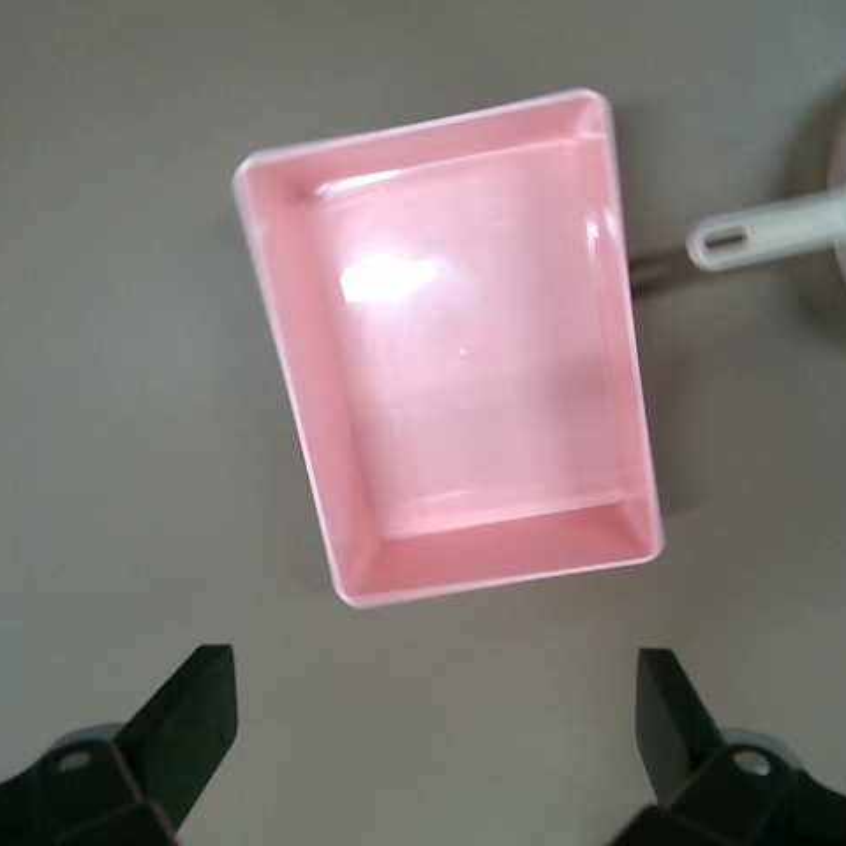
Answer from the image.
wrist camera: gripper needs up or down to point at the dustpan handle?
Up.
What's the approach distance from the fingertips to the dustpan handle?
32.2 cm.
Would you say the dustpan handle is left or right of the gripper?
Right.
